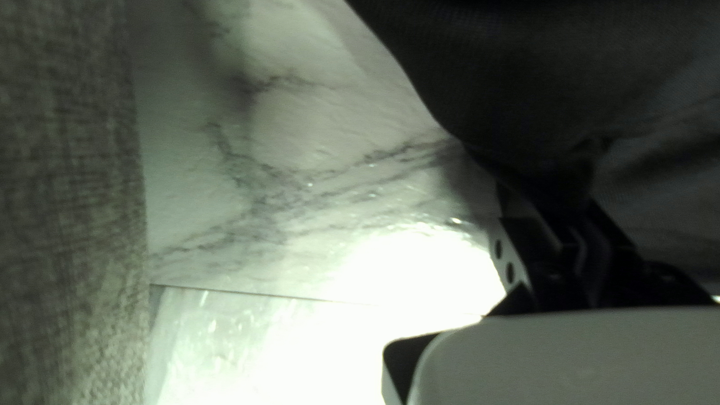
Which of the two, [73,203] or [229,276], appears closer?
[73,203]

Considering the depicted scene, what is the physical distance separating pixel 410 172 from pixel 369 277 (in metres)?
0.04

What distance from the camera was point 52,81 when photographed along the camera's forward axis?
0.236ft

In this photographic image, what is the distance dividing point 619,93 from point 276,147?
0.335ft

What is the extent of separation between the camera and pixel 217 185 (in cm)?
14.6

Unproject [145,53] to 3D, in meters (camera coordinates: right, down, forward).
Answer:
(-0.061, -0.043, 0.131)

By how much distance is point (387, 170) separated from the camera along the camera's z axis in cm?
15.7

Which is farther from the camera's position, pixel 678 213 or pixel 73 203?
pixel 678 213

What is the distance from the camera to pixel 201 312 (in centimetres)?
15.5

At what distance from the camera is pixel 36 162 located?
0.226ft

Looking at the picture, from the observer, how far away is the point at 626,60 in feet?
0.41

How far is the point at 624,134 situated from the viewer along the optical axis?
140 mm

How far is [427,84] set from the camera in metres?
0.13

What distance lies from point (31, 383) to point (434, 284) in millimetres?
129

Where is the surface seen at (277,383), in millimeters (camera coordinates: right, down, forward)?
(-31, 68, 167)

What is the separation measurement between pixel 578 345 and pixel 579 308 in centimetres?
3.7

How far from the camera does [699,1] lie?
125 mm

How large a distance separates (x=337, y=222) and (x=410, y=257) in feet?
0.10

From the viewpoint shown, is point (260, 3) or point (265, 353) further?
point (265, 353)

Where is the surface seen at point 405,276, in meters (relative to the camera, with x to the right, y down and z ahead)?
(0.017, 0.028, 0.168)

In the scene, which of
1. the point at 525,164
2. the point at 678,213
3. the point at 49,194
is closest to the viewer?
the point at 49,194

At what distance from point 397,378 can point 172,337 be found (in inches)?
3.80

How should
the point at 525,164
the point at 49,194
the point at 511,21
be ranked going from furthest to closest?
the point at 525,164 > the point at 511,21 > the point at 49,194
